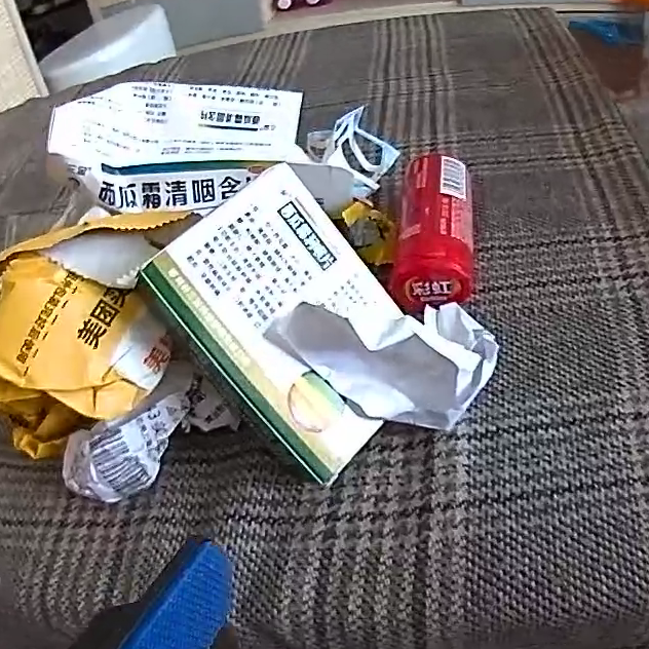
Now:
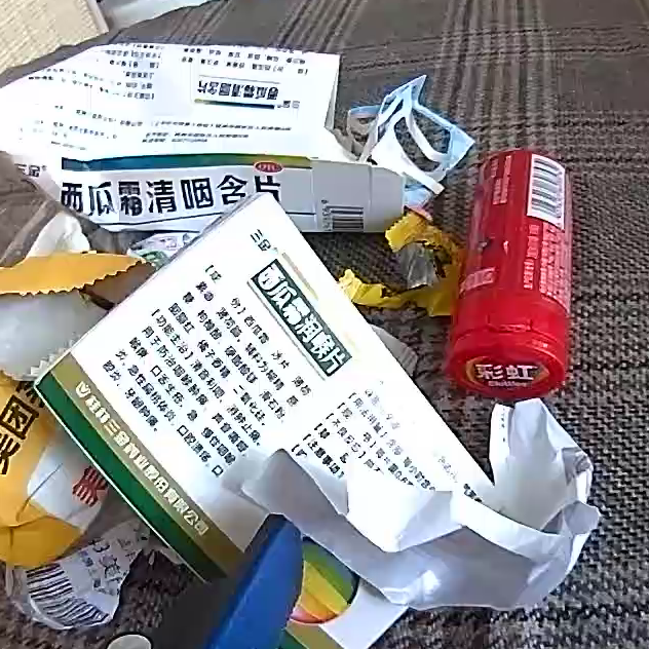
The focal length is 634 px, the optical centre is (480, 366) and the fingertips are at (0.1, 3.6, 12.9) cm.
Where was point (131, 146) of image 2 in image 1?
[153, 156]
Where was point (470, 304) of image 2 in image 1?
[405, 246]
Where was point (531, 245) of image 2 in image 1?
[444, 210]
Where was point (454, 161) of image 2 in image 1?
[385, 168]
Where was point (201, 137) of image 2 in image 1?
[206, 149]
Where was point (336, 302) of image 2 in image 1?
[327, 227]
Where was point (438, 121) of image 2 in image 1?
[373, 140]
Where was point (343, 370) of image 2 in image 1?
[332, 267]
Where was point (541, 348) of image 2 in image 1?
[455, 268]
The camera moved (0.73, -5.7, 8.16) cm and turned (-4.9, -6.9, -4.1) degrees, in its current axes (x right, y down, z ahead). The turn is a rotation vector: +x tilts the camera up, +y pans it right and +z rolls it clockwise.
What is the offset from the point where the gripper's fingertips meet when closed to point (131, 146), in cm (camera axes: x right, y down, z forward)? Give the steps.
In image 1: (153, 156)
Lens distortion: significant, but it mostly cancels in the depth
Without the rotation = (153, 156) rotated by (4.9, 6.9, 4.1) degrees = (253, 87)
Disparity in x = 253 − 131 = 122 px
Pixels from centre = 253 − 480 = -227 px
Depth = (focal length × move right − pixels from centre × move ahead) / disparity = (634 × 0.73 − (-227) × 8.16) / 122 = (462.82 − (-1852.32)) / 122 = 2315.14 / 122 = 19.0 cm
Right of the camera ≈ -12.4 cm
Down from the camera ≈ -7.7 cm
From the fingertips = (right, down, depth) − fingertips = (-12.4, -7.7, 19.0) − (0.1, 3.6, 12.9) = (-12.5, -11.3, 6.1) cm
Between the fingers? no
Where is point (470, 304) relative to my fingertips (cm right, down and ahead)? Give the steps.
In image 1: (405, 246)
Lens distortion: small
Without the rotation = (405, 246) rotated by (4.9, 6.9, 4.1) degrees = (492, 187)
Disparity in y = 187 − 304 = -117 px
Pixels from centre = 187 − 366 = -179 px
Depth = (focal length × move down − pixels from centre × move ahead) / disparity = (634 × (-5.7) − (-179) × 8.16) / (-117) = (-3613.8 − (-1460.64)) / (-117) = -2153.16 / (-117) = 18.4 cm
Right of the camera = (x − centre x) × depth / focal length = (470 − 480) × 18.4 / 634 = -0.3 cm
Down from the camera = (y − centre y) × depth / focal length = (304 − 366) × 18.4 / 634 = -1.8 cm
From the fingertips = (right, down, depth) − fingertips = (-0.3, -1.8, 18.4) − (0.1, 3.6, 12.9) = (-0.4, -5.4, 5.5) cm
Between the fingers? no
